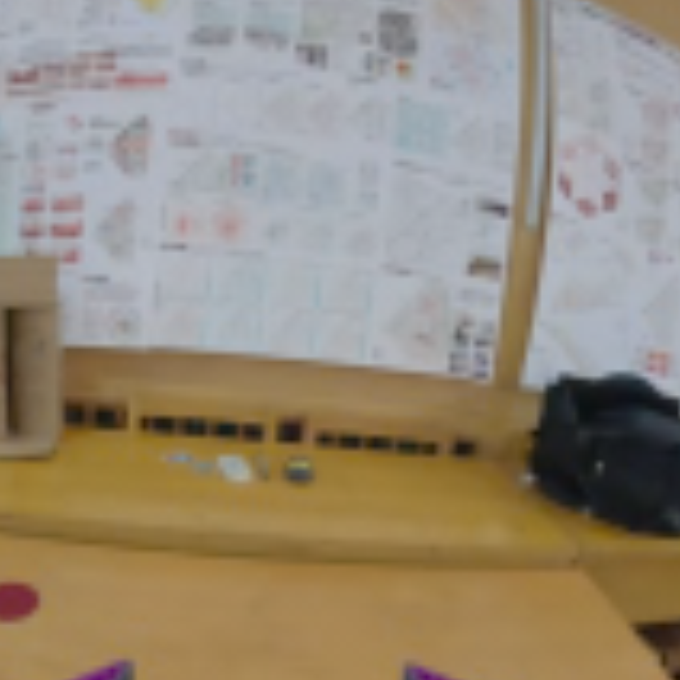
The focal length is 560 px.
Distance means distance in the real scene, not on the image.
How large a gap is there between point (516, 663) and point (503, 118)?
1.214 m

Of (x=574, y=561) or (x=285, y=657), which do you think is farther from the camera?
(x=574, y=561)

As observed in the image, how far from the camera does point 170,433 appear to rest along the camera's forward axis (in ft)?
4.173

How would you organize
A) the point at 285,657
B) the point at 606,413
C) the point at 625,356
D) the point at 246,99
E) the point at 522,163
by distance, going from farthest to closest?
the point at 625,356 > the point at 522,163 > the point at 246,99 > the point at 606,413 > the point at 285,657

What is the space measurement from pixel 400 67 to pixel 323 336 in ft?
2.295

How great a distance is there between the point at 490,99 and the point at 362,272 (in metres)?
0.575

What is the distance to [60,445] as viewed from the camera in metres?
1.090

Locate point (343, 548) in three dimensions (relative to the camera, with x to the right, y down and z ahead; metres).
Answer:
(0.010, 0.343, 0.888)

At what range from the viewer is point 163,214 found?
121.6 cm

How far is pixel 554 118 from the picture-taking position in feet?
4.366

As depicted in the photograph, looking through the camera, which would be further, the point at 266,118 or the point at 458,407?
the point at 458,407

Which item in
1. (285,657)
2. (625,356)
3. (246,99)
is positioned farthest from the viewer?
(625,356)

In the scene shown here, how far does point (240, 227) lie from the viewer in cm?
125.0

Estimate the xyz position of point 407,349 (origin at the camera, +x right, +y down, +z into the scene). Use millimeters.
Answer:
(164, 19, 1363)

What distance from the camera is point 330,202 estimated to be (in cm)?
127.6

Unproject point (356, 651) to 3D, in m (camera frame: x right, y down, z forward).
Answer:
(0.030, 0.407, 0.664)

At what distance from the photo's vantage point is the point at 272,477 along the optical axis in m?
1.089

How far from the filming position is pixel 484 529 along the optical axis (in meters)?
0.996

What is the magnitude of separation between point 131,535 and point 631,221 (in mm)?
1479

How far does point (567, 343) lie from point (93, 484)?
3.958 feet

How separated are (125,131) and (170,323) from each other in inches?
18.67

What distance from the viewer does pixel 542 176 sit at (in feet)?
4.430

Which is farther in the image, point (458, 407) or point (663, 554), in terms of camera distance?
point (458, 407)
